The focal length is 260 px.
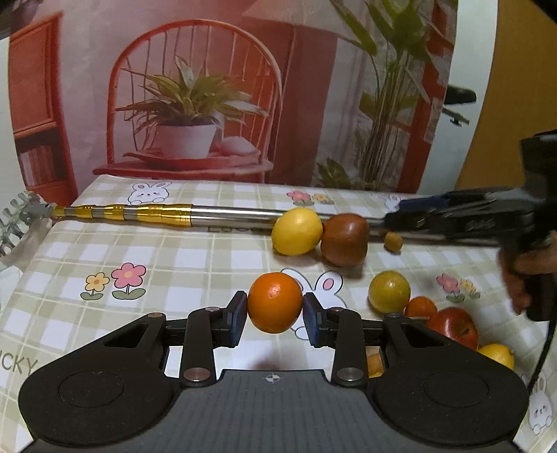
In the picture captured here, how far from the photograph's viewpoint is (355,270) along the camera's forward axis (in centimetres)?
30.4

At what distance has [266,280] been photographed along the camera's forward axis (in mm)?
144

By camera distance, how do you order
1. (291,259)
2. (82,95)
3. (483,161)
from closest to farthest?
(291,259) → (82,95) → (483,161)

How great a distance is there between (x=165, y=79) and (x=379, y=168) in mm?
614

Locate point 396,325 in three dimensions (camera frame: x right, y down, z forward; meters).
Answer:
(0.043, 0.032, 0.079)

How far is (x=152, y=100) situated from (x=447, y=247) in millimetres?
662

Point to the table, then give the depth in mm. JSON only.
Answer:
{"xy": [195, 258], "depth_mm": 288}

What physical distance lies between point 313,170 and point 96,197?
524mm

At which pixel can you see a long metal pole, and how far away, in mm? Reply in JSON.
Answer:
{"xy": [230, 220], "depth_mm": 329}

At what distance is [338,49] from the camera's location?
0.475 m

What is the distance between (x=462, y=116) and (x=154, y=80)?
3.381ft

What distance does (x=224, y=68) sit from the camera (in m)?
0.471

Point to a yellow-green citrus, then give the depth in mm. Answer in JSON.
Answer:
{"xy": [389, 291], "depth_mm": 235}

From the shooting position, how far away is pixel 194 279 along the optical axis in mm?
262

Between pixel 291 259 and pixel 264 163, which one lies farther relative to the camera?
pixel 264 163

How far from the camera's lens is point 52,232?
0.918 ft

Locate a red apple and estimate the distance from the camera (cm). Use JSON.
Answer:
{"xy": [456, 328], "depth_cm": 16.9}

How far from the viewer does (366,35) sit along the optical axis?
0.455m

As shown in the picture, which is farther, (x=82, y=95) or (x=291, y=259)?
(x=82, y=95)

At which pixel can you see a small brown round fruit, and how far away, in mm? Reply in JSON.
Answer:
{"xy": [393, 241], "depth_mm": 332}

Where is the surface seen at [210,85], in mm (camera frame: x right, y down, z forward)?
(-136, -329, 488)

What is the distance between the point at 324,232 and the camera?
0.296 m

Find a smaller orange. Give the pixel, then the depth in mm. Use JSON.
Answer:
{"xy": [420, 307], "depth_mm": 226}
